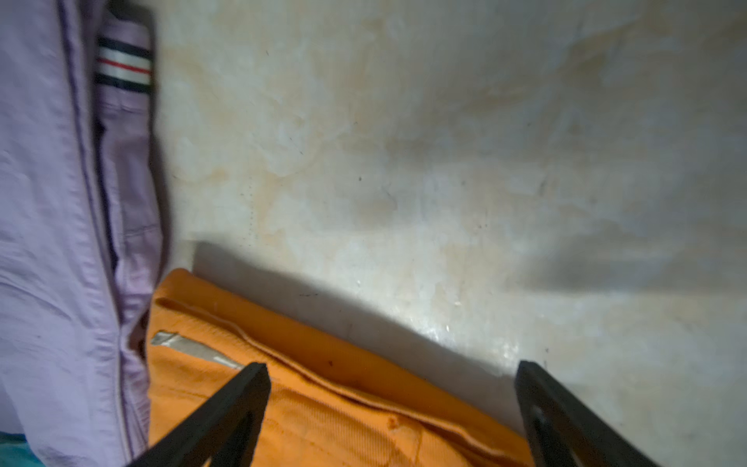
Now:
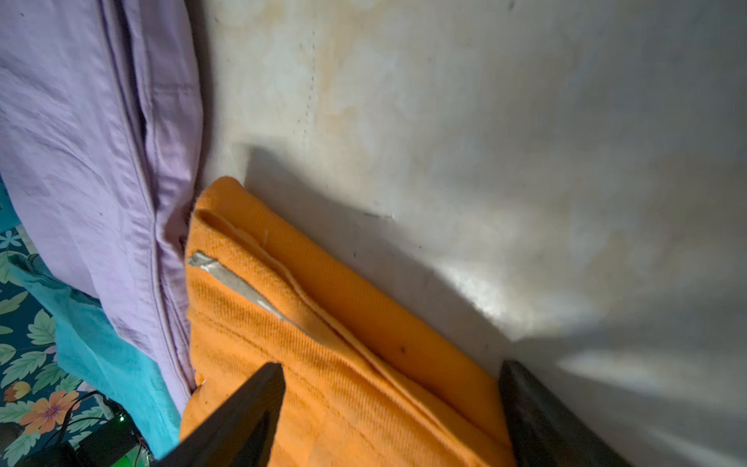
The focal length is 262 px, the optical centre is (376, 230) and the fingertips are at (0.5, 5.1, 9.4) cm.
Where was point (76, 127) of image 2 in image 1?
[23, 261]
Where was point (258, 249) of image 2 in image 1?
[211, 316]
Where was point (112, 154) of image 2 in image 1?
[81, 286]
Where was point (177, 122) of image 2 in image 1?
[144, 252]
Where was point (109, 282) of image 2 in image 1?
[41, 408]
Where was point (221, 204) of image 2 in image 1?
[176, 291]
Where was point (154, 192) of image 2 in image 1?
[120, 309]
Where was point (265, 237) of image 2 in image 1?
[215, 307]
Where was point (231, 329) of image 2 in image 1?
[191, 392]
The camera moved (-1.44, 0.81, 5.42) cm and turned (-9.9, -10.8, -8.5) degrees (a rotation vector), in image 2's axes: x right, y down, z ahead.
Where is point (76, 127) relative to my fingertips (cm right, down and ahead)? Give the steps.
Same point in image 1: (23, 261)
Lens distortion: small
With the camera's turn undone = (23, 261) rotated by (9.9, 10.8, 8.5) degrees = (135, 174)
Shift in x = 135 - 76 = 59 px
Pixels from centre = 135 - 376 = -241 px
Depth = (focal length × move right - pixels from centre × move ahead) / shift = (262 × (-1.44) - (-241) × 5.42) / 59 = (-377.28 - (-1306.22)) / 59 = 928.94 / 59 = 15.7 cm
Right of the camera ≈ -18.1 cm
Down from the camera ≈ -5.8 cm
Offset = (right, down, depth) - fingertips = (-18.1, -5.8, 15.7) - (0.5, 5.1, 9.4) = (-18.6, -10.9, 6.3) cm
If I closed now, would that point be between the fingertips? no
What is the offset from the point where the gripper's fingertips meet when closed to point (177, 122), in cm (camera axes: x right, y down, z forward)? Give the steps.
Same point in image 1: (144, 252)
Lens distortion: small, but non-square pixels can throw off triangulation
Depth by eye ≈ 11.4 cm
Right of the camera ≈ -8.7 cm
Down from the camera ≈ -4.4 cm
Offset = (right, down, depth) - fingertips = (-8.7, -4.4, 11.4) - (0.5, 5.1, 9.4) = (-9.2, -9.5, 2.0) cm
If I closed now, would that point be between the fingertips? no
